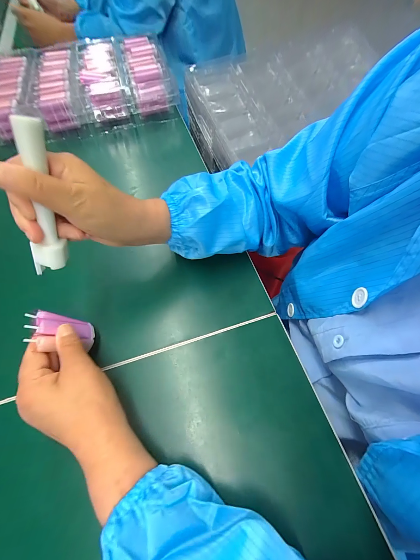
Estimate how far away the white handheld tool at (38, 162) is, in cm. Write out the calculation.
Opposite edges: (23, 115), (53, 270)
Actual size parallel to the image plane ≈ 13.3 cm
Size in pixels = √((53 - 23)² + (270 - 115)²) = 158 px
Focal length ≈ 240 px
Depth = focal length · actual size / size in pixels = 240 · 13.3 / 158 = 20.2 cm
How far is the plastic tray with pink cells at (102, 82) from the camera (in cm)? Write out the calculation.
Opposite edges: (92, 40), (109, 126)
Actual size parallel to the image plane ≈ 20.1 cm
Size in pixels = √((109 - 92)² + (126 - 40)²) = 88 px
Depth = focal length · actual size / size in pixels = 240 · 20.1 / 88 = 54.8 cm
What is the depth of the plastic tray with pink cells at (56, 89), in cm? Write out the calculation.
Opposite edges: (47, 50), (65, 130)
Actual size parallel to the image plane ≈ 18.8 cm
Size in pixels = √((65 - 47)² + (130 - 50)²) = 82 px
Depth = focal length · actual size / size in pixels = 240 · 18.8 / 82 = 55.0 cm
